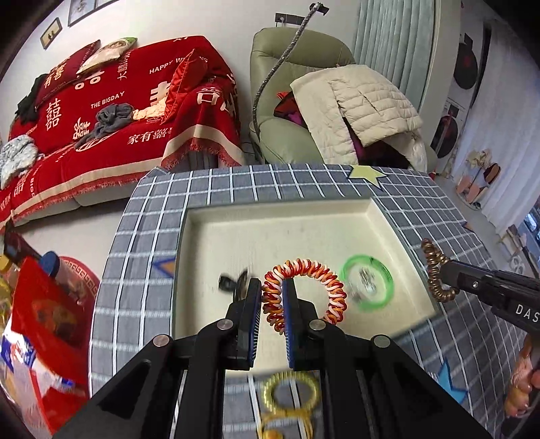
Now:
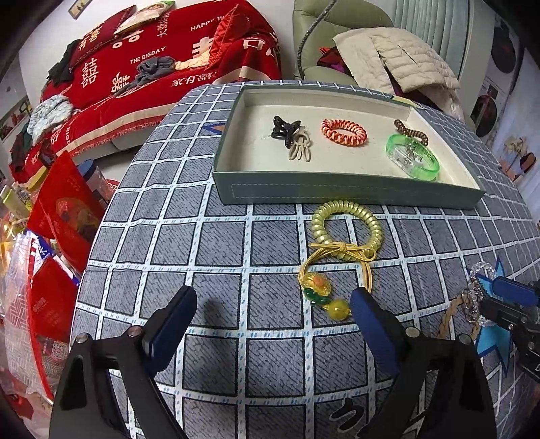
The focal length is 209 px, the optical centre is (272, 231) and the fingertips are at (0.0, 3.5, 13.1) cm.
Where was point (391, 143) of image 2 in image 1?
[346, 270]
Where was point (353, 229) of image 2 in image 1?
[296, 392]
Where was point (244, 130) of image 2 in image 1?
[193, 273]
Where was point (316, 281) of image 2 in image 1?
[267, 438]
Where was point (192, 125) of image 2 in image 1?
[142, 259]
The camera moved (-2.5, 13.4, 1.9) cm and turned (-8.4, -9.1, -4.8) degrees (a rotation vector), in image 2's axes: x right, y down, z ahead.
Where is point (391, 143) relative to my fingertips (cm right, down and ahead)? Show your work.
Same point in image 1: (346, 270)
Lens distortion: too large to triangulate
Depth by eye ≈ 20.1 cm
Right of the camera ≈ 14.0 cm
Down from the camera ≈ -10.4 cm
Offset = (right, down, depth) − fingertips = (14.0, -10.4, 20.1) − (0.0, 3.5, 13.1) = (14.0, -13.9, 7.0) cm
Between the fingers? no
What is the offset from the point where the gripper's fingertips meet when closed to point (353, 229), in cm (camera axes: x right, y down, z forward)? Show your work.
Same point in image 1: (296, 392)
Lens distortion: too large to triangulate
Depth by eye ≈ 15.4 cm
Right of the camera ≈ 6.3 cm
Down from the camera ≈ -0.1 cm
Offset = (right, down, depth) − fingertips = (6.3, -0.1, 15.4) − (0.0, 3.5, 13.1) = (6.3, -3.6, 2.3) cm
Between the fingers? no
